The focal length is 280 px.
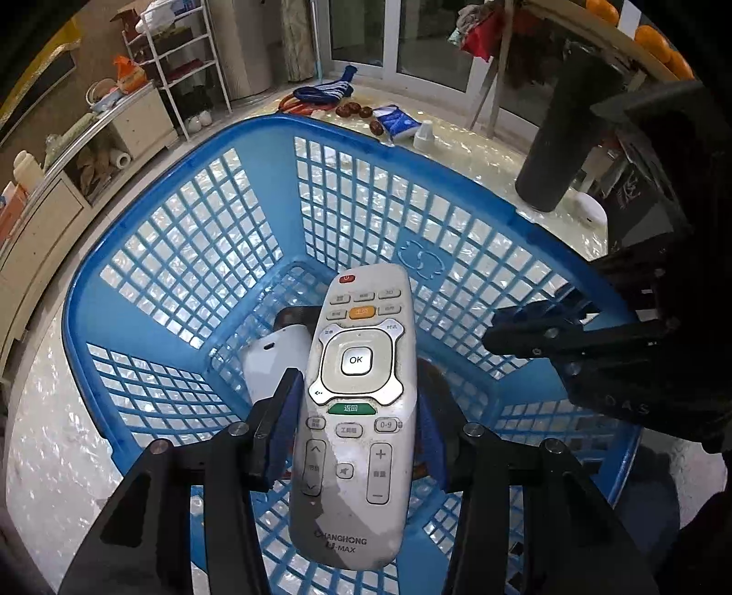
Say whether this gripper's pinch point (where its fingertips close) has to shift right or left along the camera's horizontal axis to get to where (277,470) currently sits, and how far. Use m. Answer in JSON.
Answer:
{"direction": "left", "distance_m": 0.025}

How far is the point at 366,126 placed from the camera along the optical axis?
1.181 ft

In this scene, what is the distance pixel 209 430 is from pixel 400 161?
181 mm

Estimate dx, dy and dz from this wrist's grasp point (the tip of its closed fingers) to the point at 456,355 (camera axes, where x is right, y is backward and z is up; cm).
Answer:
(7.5, -7.9, -0.5)

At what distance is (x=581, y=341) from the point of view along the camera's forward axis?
3.62 inches

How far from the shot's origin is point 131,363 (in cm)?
12.2

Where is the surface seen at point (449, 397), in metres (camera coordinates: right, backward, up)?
(0.032, -0.094, -0.034)

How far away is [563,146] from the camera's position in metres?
0.21

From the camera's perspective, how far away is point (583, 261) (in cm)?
9.7

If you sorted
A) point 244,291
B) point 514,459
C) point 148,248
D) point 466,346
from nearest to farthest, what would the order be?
point 514,459
point 148,248
point 466,346
point 244,291

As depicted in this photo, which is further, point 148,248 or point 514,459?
point 148,248

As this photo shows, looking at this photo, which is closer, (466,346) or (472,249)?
(472,249)

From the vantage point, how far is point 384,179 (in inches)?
5.44

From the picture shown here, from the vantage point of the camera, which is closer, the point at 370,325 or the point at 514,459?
the point at 514,459

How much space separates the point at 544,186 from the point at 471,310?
22.7 cm

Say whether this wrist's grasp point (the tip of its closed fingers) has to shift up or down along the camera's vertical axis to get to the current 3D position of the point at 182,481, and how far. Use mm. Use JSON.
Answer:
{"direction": "down", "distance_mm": 17}

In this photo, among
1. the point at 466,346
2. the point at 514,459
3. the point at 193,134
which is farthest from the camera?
the point at 193,134

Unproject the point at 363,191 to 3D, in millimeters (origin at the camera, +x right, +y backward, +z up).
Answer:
(1, -153, 65)

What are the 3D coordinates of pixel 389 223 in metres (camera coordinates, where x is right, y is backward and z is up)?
(0.016, -0.160, 0.047)

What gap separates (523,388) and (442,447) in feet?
0.44

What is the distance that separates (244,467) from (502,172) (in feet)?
1.35

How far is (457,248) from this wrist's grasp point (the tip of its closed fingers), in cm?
8.1

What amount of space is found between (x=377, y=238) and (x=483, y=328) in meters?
0.09

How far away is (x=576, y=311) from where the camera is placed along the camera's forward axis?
0.358 feet

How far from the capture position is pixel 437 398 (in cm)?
9.4

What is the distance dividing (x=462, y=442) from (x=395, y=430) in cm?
2.8

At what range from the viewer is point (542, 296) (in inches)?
4.89
